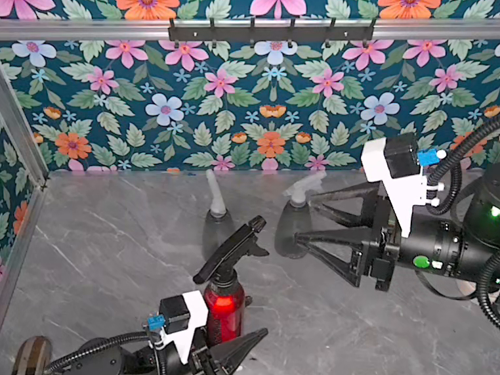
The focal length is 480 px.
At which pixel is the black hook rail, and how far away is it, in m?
(212, 34), 0.934 m
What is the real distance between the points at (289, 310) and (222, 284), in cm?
51.0
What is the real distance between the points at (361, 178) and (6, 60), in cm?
86.2
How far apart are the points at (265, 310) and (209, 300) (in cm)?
46.3
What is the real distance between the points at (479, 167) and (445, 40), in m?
0.409
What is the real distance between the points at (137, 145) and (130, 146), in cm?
1.7
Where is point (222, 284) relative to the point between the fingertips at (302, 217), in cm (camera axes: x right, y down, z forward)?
-8.6, 7.0, -1.0
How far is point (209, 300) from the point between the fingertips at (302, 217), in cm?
13.8
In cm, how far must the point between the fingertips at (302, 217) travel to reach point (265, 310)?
50.1
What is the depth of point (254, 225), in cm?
49.6
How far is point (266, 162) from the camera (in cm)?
124.3
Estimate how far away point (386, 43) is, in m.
0.994
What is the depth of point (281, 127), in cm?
116.6
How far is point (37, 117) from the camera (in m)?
1.140
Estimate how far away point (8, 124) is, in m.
1.117
